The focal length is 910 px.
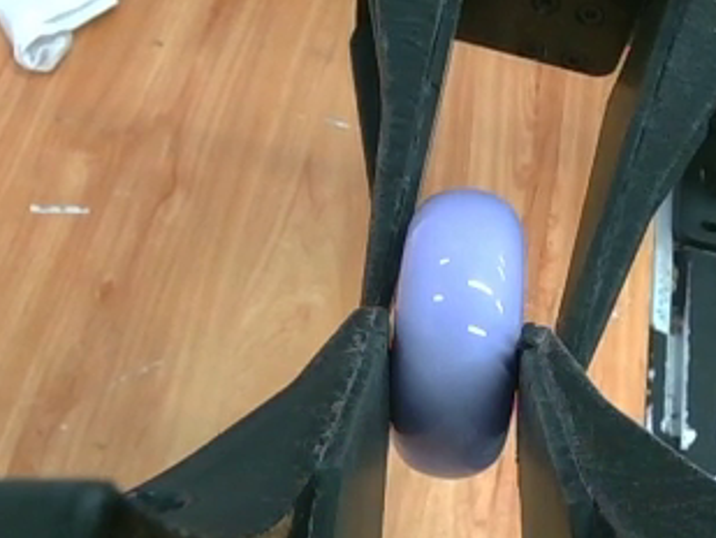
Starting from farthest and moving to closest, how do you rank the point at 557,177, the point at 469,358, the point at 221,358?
the point at 557,177, the point at 221,358, the point at 469,358

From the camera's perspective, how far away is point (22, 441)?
396 millimetres

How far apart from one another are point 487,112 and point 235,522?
0.448 meters

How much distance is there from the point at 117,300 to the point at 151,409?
5.4 centimetres

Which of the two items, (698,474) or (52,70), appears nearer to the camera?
(698,474)

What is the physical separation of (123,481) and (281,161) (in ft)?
0.560

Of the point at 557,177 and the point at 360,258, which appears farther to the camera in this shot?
the point at 557,177

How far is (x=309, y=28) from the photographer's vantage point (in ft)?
1.650

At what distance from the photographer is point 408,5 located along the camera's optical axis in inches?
5.84

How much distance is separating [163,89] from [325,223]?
112 millimetres

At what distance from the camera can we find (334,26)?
506mm

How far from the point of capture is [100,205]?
1.457 feet

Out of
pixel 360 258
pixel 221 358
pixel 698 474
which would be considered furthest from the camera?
pixel 360 258

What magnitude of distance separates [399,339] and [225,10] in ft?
1.318

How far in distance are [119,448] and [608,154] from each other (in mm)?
293

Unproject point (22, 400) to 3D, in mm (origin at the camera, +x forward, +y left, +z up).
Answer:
(403, 141, -55)

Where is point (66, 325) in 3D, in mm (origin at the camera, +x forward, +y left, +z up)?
(418, 128, -25)

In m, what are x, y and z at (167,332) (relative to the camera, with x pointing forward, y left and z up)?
(0.422, 0.085, -0.028)

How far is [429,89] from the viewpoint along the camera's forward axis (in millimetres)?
152

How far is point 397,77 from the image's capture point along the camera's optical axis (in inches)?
5.96

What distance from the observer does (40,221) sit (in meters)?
0.438

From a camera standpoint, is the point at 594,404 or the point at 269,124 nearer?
the point at 594,404

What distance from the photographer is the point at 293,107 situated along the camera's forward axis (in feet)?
1.575
